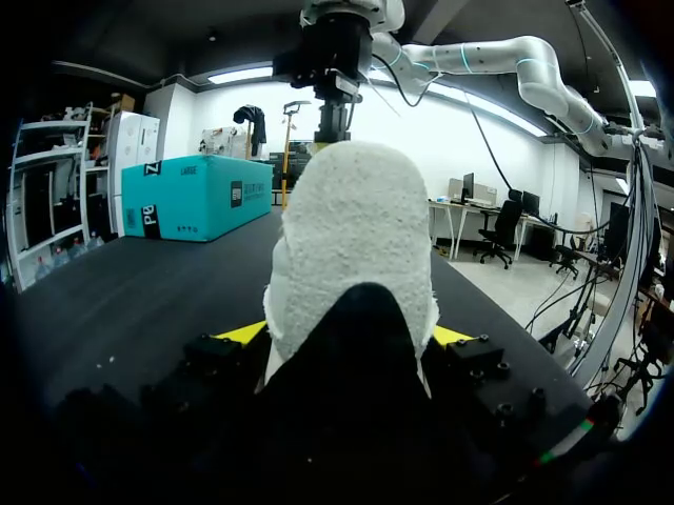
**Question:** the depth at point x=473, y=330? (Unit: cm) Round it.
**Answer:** 16

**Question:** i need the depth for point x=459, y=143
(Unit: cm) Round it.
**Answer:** 290

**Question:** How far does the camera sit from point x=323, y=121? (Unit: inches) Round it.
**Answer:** 9

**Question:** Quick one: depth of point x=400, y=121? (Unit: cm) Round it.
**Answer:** 282

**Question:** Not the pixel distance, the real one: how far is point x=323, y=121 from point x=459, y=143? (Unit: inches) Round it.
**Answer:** 142

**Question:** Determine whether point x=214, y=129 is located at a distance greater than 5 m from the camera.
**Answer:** No

